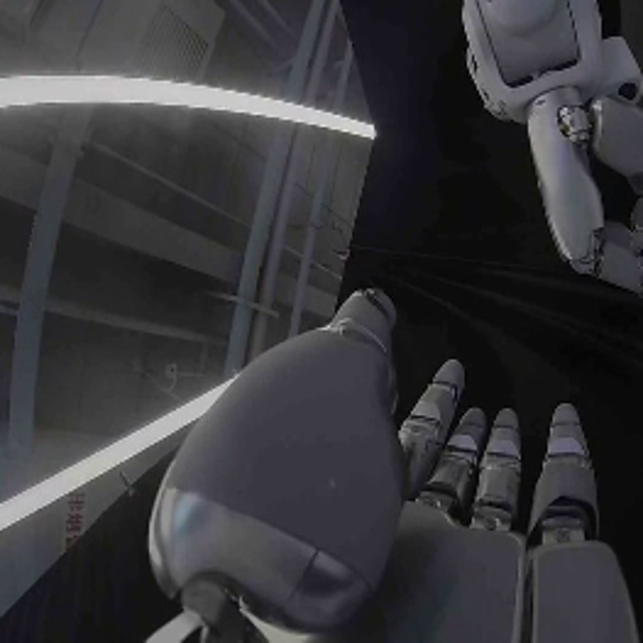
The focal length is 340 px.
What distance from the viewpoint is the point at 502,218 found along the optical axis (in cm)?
112.8

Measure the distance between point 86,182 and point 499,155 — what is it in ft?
7.588

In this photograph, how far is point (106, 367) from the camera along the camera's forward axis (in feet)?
6.763

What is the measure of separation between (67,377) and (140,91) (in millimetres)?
1574

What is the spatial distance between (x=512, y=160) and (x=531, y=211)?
211 mm

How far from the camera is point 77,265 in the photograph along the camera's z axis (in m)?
1.800

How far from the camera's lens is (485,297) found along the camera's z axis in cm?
105.3

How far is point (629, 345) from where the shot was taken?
685 mm

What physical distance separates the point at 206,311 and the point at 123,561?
176.2 cm

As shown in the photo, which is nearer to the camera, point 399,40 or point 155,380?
point 399,40

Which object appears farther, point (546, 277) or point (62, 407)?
point (62, 407)

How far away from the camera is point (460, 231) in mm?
1246

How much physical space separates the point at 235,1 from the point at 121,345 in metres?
2.273

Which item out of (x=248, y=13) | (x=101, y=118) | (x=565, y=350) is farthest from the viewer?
(x=248, y=13)

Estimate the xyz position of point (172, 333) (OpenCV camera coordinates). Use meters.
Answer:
(-1.075, 0.075, 2.256)

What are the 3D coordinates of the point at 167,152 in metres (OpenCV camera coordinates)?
(-1.081, -0.919, 2.043)

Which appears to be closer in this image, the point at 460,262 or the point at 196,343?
the point at 460,262

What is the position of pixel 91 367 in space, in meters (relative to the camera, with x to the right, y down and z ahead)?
(-1.581, 0.265, 1.970)

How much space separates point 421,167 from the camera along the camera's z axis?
4.772ft

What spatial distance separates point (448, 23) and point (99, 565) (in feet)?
6.349

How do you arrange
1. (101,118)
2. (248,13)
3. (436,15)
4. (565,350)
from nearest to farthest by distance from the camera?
1. (565,350)
2. (436,15)
3. (101,118)
4. (248,13)

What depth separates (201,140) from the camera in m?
2.114

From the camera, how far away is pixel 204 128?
2.116m
